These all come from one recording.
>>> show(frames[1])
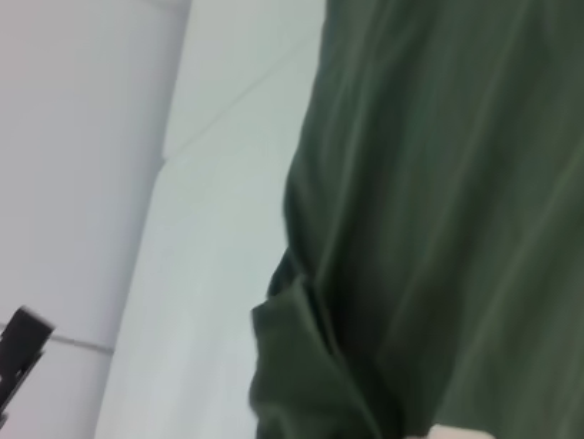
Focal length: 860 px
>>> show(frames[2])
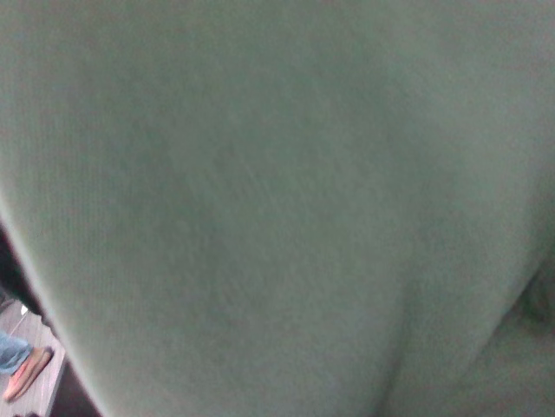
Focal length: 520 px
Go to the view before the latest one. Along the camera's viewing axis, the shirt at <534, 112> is 34.7 centimetres out.
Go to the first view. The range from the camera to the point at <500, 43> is 38.1 centimetres.
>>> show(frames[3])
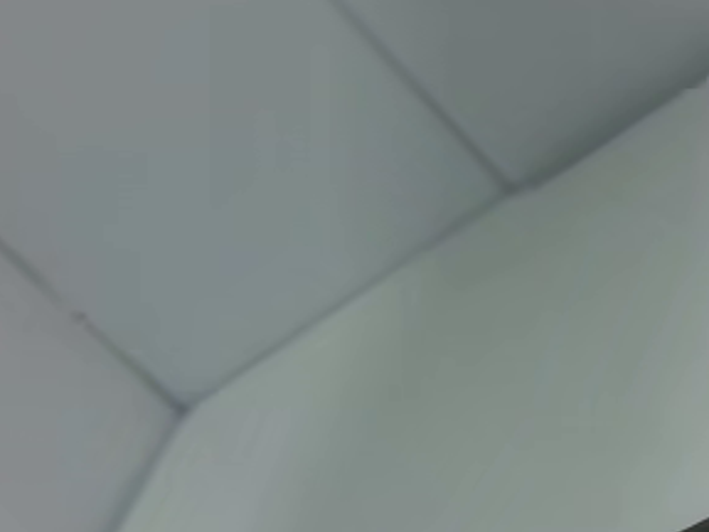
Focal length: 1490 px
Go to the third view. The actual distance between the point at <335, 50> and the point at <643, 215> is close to 28.3 centimetres.
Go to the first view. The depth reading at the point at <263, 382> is 41.4 centimetres.
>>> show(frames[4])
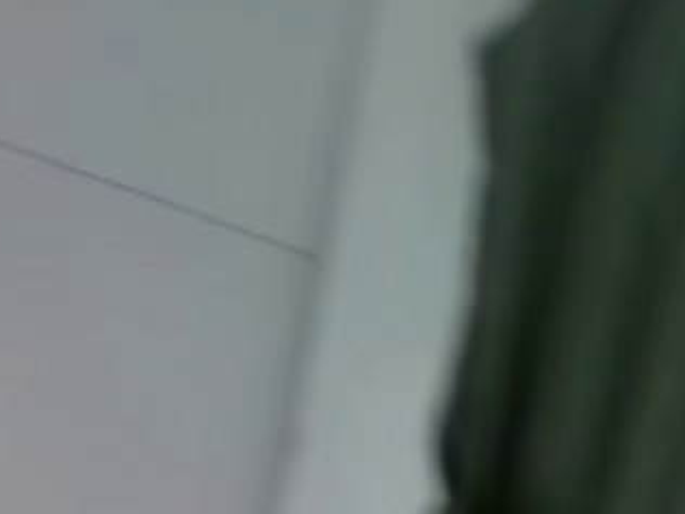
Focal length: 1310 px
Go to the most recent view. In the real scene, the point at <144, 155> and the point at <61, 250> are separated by 12.3 centimetres, point to point.
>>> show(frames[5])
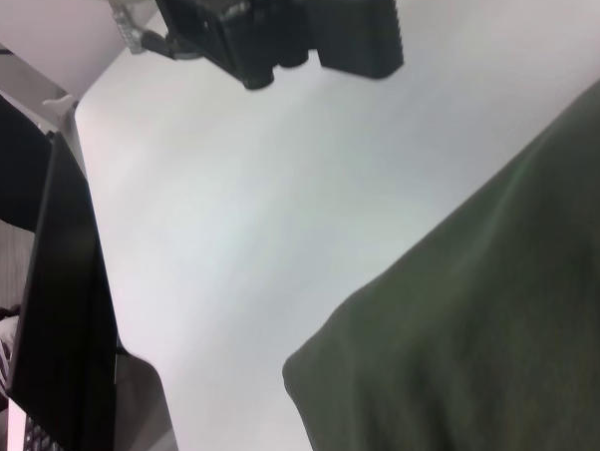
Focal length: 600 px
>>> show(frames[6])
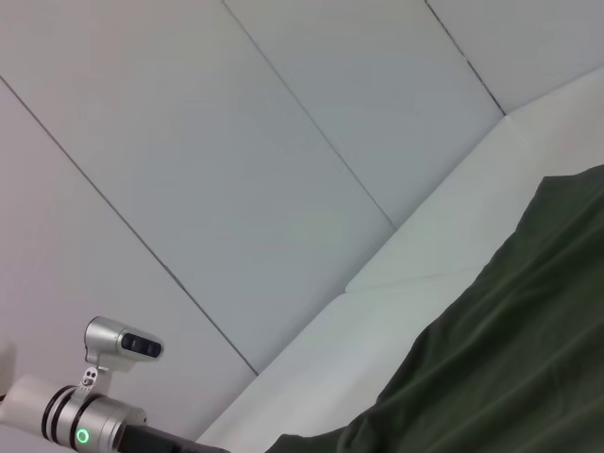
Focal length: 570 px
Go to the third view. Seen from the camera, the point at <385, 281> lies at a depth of 115.6 centimetres.
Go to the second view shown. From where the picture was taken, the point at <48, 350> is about 277.2 centimetres away.
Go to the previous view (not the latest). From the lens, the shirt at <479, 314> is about 21.1 centimetres away.
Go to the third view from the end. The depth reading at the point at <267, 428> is 116.3 centimetres.
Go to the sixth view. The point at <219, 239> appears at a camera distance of 99.8 centimetres.
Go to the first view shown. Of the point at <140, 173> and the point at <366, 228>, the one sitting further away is the point at <140, 173>.
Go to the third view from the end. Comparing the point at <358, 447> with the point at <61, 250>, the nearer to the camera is the point at <358, 447>.
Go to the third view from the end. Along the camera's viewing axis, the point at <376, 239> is 101.0 centimetres out.
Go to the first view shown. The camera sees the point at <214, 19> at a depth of 88.3 centimetres.
